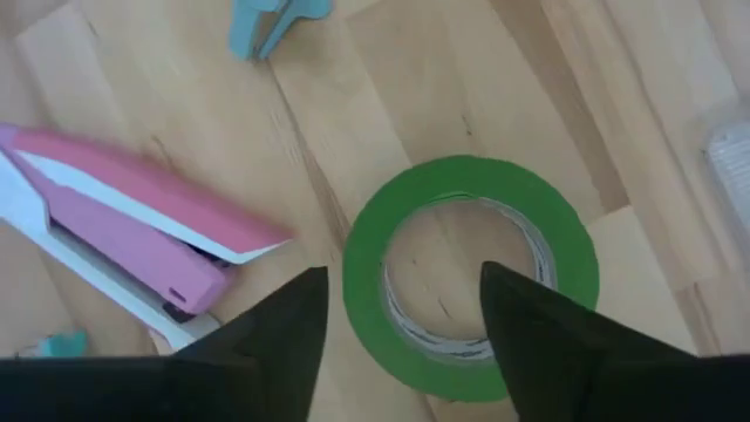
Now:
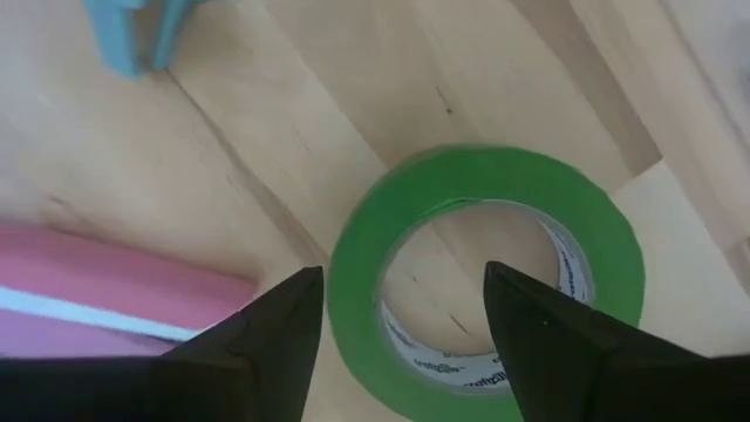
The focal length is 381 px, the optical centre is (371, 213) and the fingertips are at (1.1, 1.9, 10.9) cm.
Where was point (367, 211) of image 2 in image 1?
[388, 192]
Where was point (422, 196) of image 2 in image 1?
[434, 183]
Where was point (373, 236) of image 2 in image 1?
[390, 207]
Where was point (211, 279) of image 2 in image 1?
[259, 223]
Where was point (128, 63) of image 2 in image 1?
[247, 49]
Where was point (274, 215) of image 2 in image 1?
[316, 185]
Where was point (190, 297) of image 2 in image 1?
[242, 231]
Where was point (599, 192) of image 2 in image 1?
[571, 211]
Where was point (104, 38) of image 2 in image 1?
[237, 28]
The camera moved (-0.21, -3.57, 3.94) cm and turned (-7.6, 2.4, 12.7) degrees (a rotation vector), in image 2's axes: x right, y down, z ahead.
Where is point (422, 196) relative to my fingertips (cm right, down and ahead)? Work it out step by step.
In image 1: (434, 183)
Lens distortion: small
Without the rotation = (434, 183) rotated by (7.6, -2.4, -12.7) degrees = (405, 120)
Shift in y = 120 - 196 = -76 px
Pixels from centre = 120 - 213 = -93 px
Depth = (focal length * move down - pixels from centre * move ahead) / shift = (381 * (-3.57) - (-93) * 3.94) / (-76) = (-1360.17 - (-366.42)) / (-76) = -993.75 / (-76) = 13.1 cm
Right of the camera = (x - centre x) * depth / focal length = (422 - 371) * 13.1 / 381 = 1.8 cm
Down from the camera = (y - centre y) * depth / focal length = (196 - 213) * 13.1 / 381 = -0.6 cm
Offset = (right, down, depth) - fingertips = (1.8, -0.6, 13.1) - (1.1, 1.9, 10.9) = (0.7, -2.5, 2.2) cm
Between the fingers? no
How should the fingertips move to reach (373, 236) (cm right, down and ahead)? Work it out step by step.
In image 1: (390, 207)
Lens distortion: small
Without the rotation = (390, 207) rotated by (7.6, -2.4, -12.7) degrees = (367, 154)
Shift in y = 154 - 236 = -82 px
Pixels from centre = 154 - 213 = -59 px
Depth = (focal length * move down - pixels from centre * move ahead) / shift = (381 * (-3.57) - (-59) * 3.94) / (-82) = (-1360.17 - (-232.46)) / (-82) = -1127.71 / (-82) = 13.8 cm
Right of the camera = (x - centre x) * depth / focal length = (373 - 371) * 13.8 / 381 = 0.1 cm
Down from the camera = (y - centre y) * depth / focal length = (236 - 213) * 13.8 / 381 = 0.8 cm
Offset = (right, down, depth) - fingertips = (0.1, 0.8, 13.8) - (1.1, 1.9, 10.9) = (-1.0, -1.1, 2.9) cm
Between the fingers? no
